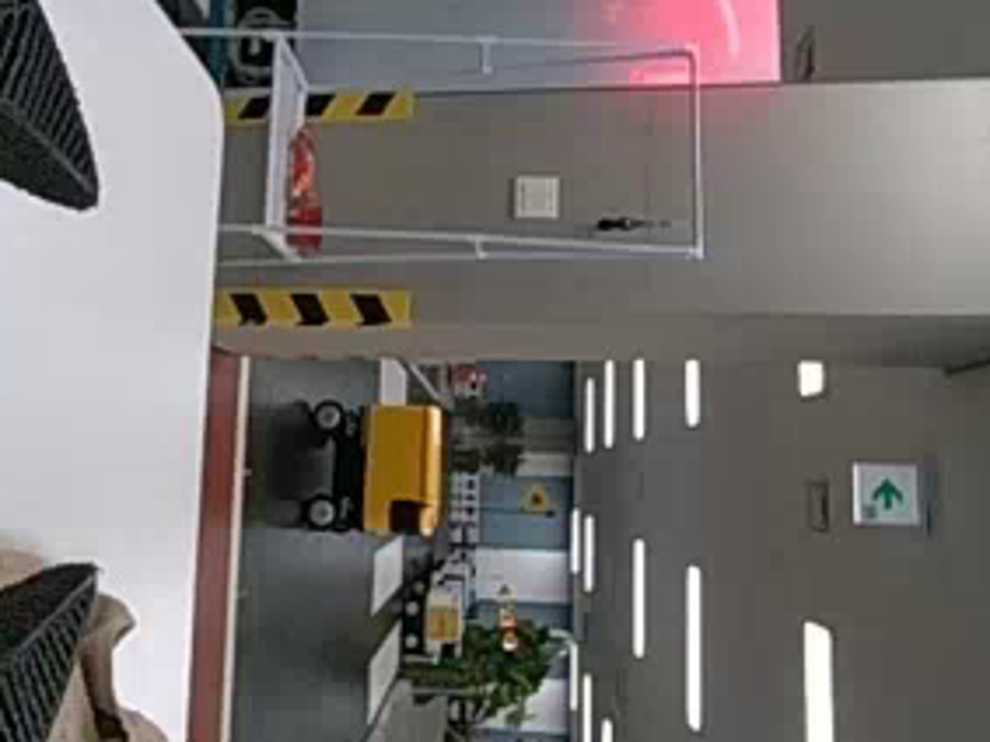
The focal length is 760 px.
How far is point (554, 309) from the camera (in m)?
2.179
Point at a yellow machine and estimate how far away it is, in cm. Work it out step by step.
Position in the image: (383, 502)
Edges: (373, 530), (377, 407)
Apparent size = √((377 - 373)² + (530 - 407)²) = 123 px
Real size ≈ 68.2 cm
Distance = focal length × real size / apparent size = 760 × 68.2 / 123 = 421.4 cm
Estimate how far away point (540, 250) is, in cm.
217.7
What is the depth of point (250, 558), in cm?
333.5
